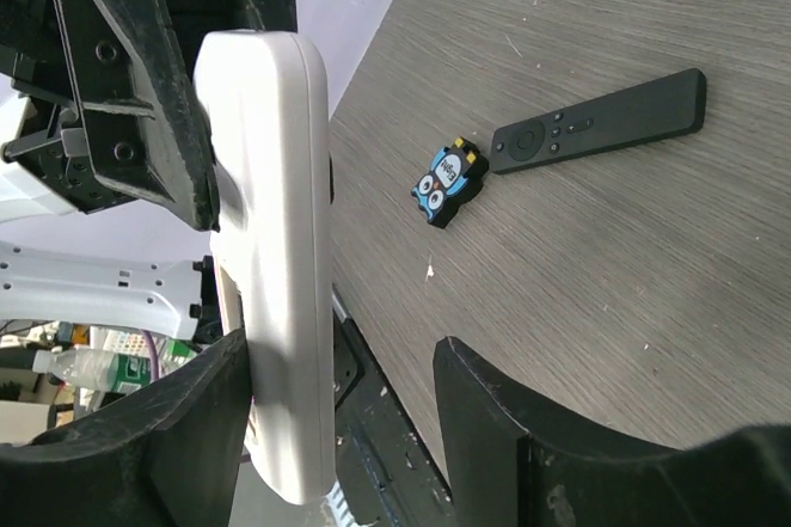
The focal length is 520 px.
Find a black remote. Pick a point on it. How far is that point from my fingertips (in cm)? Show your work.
Where the fingertips would meet: at (343, 338), depth ≈ 14.9 cm
Black remote: at (651, 111), depth ≈ 31.2 cm
Forward = object depth - fingertip depth = 31.2 - 14.9 = 16.3 cm
Right of the fingertips ≈ 18.4 cm
Down from the fingertips ≈ -11.9 cm
Total distance = sqrt(forward^2 + right^2 + down^2) = sqrt(16.3^2 + 18.4^2 + (-11.9)^2) = 27.3 cm
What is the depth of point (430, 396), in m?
0.42
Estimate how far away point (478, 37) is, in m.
0.48
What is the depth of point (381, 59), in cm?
61.6
